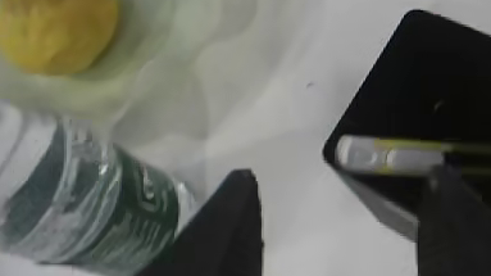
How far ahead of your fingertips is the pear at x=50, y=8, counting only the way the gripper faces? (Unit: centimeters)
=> 25.6 centimeters
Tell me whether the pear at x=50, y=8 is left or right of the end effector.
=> left
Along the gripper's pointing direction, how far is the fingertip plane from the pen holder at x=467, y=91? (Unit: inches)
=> 4.4 inches
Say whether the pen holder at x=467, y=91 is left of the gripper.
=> no
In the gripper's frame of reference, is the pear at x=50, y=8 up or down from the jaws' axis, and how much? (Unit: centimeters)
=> down: 5.7 centimeters
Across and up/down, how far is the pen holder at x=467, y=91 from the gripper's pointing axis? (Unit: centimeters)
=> right: 5.3 centimeters / down: 4.0 centimeters
